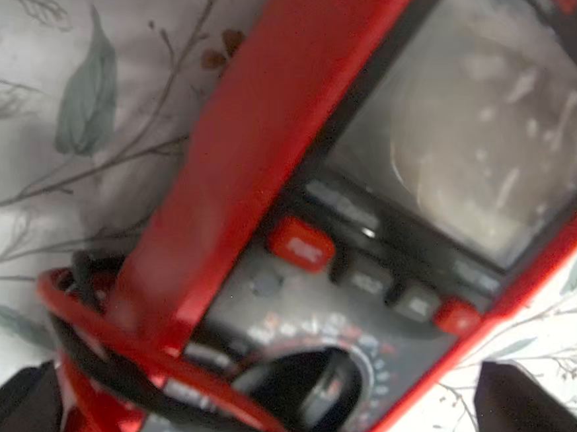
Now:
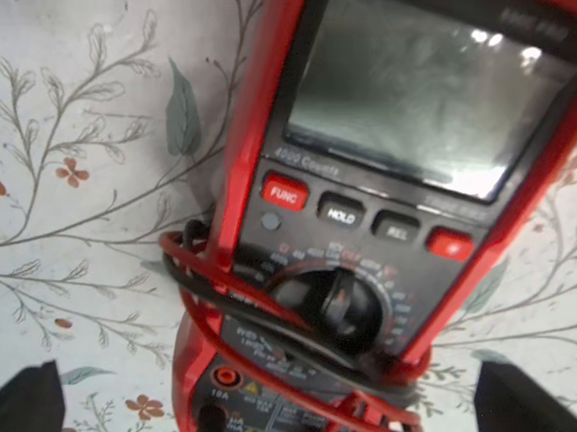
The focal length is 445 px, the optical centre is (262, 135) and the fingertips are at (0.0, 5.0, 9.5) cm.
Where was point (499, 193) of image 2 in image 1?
[518, 262]
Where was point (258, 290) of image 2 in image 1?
[219, 382]
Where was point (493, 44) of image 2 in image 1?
out of view
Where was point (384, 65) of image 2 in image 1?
[475, 92]
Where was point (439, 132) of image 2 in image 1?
[494, 186]
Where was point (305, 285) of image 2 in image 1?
[275, 366]
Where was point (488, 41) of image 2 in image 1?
[576, 89]
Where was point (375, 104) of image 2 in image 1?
[445, 141]
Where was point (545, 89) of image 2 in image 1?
out of view
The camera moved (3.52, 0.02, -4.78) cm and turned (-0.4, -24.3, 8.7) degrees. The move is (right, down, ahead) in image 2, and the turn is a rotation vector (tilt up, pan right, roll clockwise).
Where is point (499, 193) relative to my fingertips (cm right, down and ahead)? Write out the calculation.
In image 1: (518, 262)
Lens distortion: small
Corrected for the turn = (518, 262) rotated by (0.4, 24.3, -8.7) degrees = (908, 242)
Disparity in x = 908 - 499 = 409 px
Pixels from centre = 908 - 262 = 646 px
Depth = (focal length × move right - pixels from centre × move ahead) / disparity = (445 × 3.52 - 646 × (-4.78)) / 409 = (1566.4 - (-3087.88)) / 409 = 4654.28 / 409 = 11.4 cm
Right of the camera = (x - centre x) × depth / focal length = (499 - 262) × 11.4 / 445 = 6.1 cm
Down from the camera = (y - centre y) × depth / focal length = (193 - 135) × 11.4 / 445 = 1.5 cm
From the fingertips = (right, down, depth) - fingertips = (6.1, 1.5, 11.4) - (0.0, 5.0, 9.5) = (6.1, -3.5, 1.9) cm
Would the fingertips close on that exact spot? no
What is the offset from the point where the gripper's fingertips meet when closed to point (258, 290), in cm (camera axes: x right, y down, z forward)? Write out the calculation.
In image 1: (219, 382)
Lens distortion: small
Corrected for the turn = (219, 382) rotated by (0.4, 24.3, -8.7) degrees = (454, 384)
Disparity in x = 454 - 258 = 196 px
Pixels from centre = 454 - 262 = 192 px
Depth = (focal length × move right - pixels from centre × move ahead) / disparity = (445 × 3.52 - 192 × (-4.78)) / 196 = (1566.4 - (-917.76)) / 196 = 2484.16 / 196 = 12.7 cm
Right of the camera ≈ -0.1 cm
Down from the camera ≈ 4.1 cm
From the fingertips = (right, down, depth) - fingertips = (-0.1, 4.1, 12.7) - (0.0, 5.0, 9.5) = (-0.1, -0.9, 3.2) cm
Would the fingertips close on that exact spot? no
